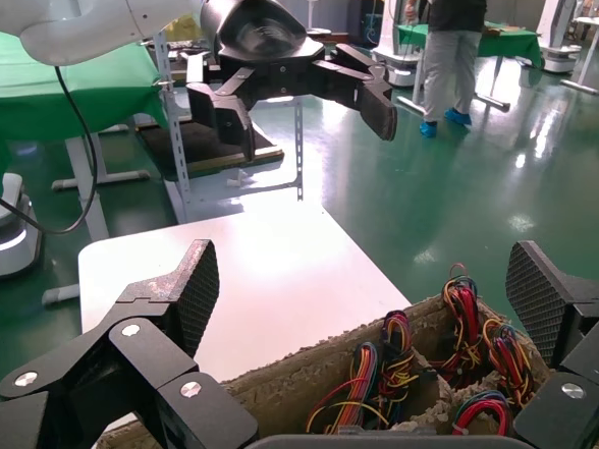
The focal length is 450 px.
The actual distance between the point at (197, 169) and the person at pixel (452, 38) is close to 2.18 m.
Between the person at pixel (452, 38) and the point at (351, 254), the object deeper in the scene is the person at pixel (452, 38).
Along the camera's viewing axis, the point at (143, 222) is 2.26 m out.
Measured from the camera, the point at (197, 169) is 1.84 m away.
A straight line from the point at (534, 174) to the point at (48, 186) would be 2.96 m long.
The point at (534, 174) sits 2.81 m from the camera.
The camera is separated from the point at (313, 366) by 0.42 m.
